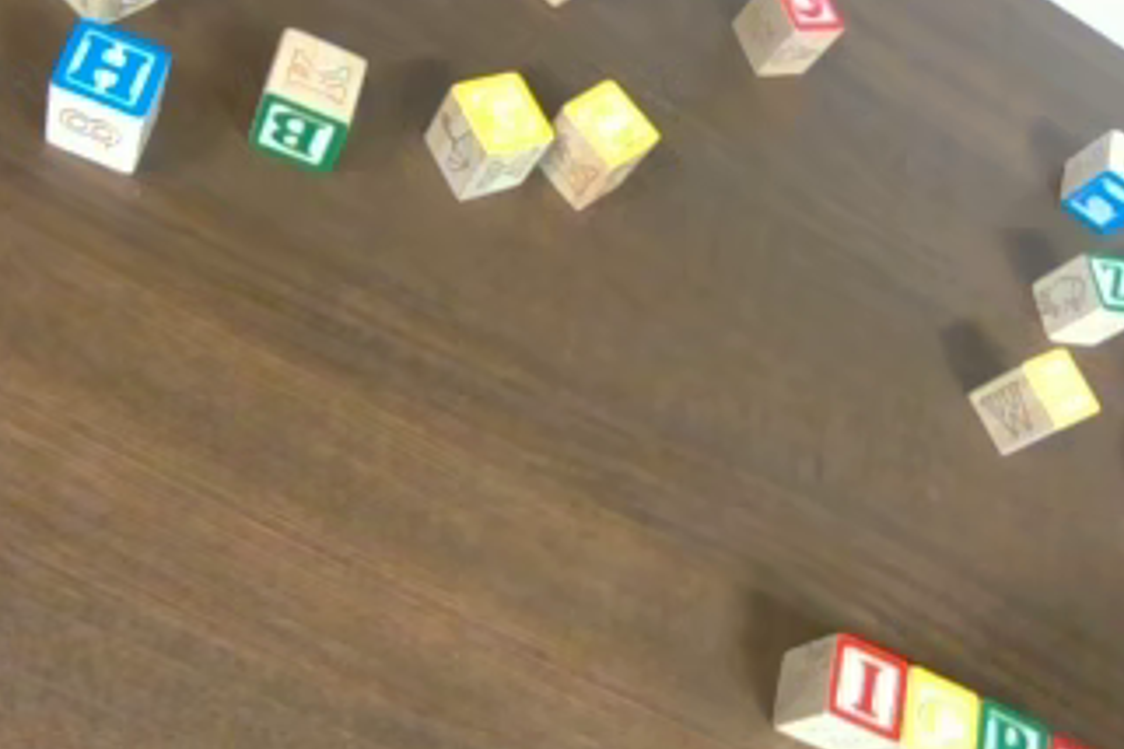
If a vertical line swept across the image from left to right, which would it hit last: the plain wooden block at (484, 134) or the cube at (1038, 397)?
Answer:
the cube
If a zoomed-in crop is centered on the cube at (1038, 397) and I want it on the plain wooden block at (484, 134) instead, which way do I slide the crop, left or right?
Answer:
left
